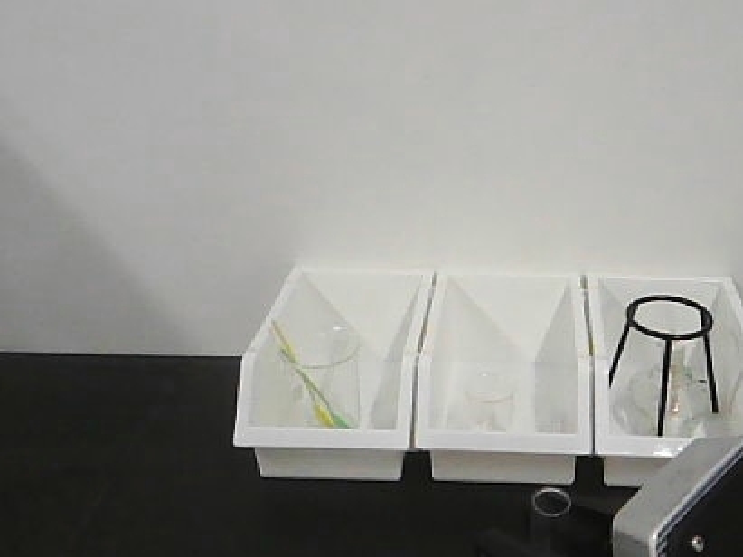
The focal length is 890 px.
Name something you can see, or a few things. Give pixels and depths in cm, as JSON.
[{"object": "small clear glass beaker", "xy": [490, 395], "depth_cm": 92.7}, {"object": "clear glass flask", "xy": [684, 415], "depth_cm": 88.2}, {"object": "black metal tripod stand", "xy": [691, 331], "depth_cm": 95.1}]
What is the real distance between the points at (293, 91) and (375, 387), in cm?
31.8
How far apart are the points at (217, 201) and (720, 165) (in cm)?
52.2
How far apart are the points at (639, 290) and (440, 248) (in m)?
0.216
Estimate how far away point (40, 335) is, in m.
1.018
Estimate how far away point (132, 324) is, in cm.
101.1
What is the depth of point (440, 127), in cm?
89.6
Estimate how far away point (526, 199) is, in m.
0.924
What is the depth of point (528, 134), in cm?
89.6
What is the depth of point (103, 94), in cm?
90.4
